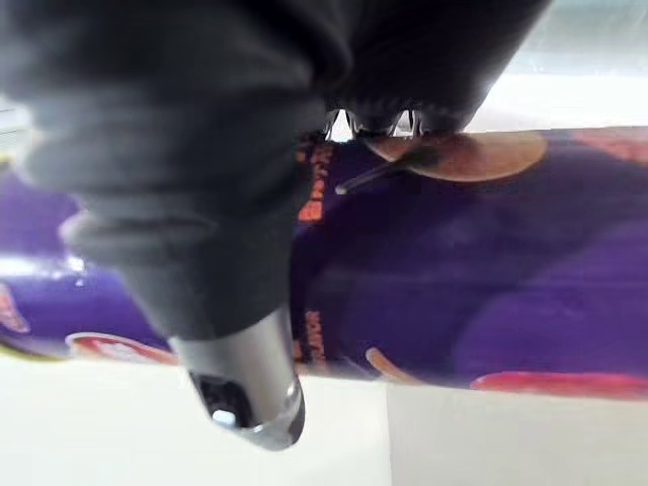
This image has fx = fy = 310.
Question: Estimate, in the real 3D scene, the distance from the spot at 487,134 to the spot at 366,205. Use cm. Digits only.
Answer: 4.1

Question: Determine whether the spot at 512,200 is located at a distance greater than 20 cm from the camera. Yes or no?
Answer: No.

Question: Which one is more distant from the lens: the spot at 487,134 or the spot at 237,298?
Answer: spot at 487,134

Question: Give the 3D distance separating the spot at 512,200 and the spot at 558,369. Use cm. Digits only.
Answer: 4.1

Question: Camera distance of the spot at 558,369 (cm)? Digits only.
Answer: 7.3

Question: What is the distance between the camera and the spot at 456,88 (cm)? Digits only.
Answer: 7.8

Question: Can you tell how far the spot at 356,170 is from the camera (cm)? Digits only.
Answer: 8.3

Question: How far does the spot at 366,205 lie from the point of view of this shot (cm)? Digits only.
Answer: 7.9

